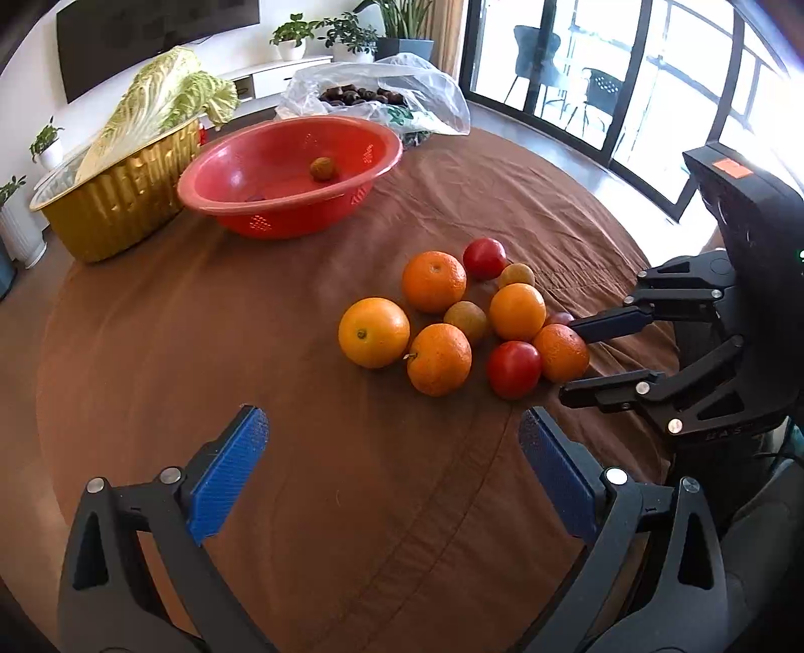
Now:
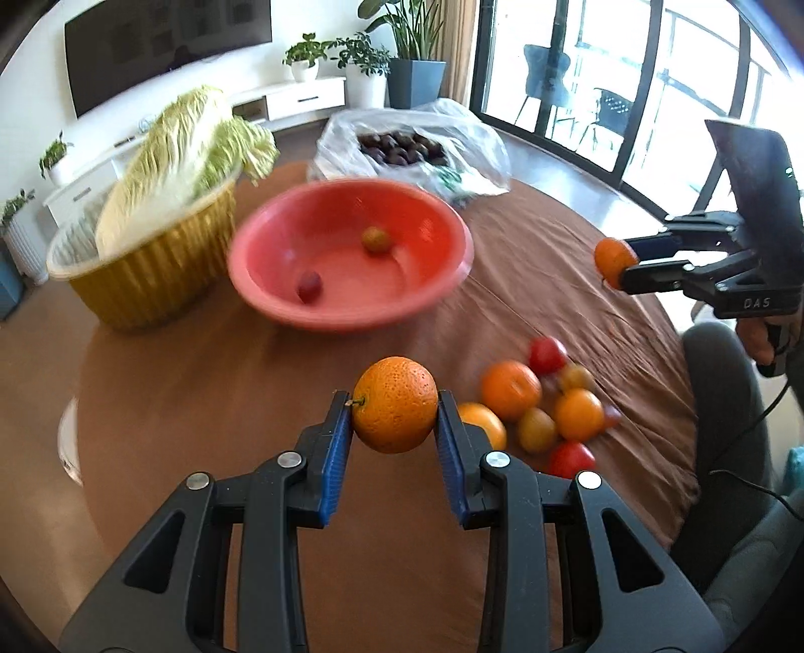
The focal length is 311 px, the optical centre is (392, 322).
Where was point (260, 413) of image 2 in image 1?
[188, 311]
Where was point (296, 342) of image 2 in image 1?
[233, 251]
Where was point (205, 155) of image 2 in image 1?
[171, 101]
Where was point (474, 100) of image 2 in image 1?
[463, 79]
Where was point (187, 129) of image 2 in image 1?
[158, 81]
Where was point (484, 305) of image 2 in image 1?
[423, 217]
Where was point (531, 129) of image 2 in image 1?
[520, 108]
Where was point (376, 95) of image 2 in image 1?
hidden
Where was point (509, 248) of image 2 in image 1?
[460, 177]
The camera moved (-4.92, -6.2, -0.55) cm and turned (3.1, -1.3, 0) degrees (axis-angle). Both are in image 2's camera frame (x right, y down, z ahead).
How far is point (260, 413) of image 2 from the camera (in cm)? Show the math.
Match in image 1: (188, 311)
Lens distortion: too large to triangulate
Depth: about 19.8 cm
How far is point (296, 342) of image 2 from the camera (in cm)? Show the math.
Match in image 1: (233, 251)
Lens distortion: too large to triangulate
Depth: about 23.7 cm
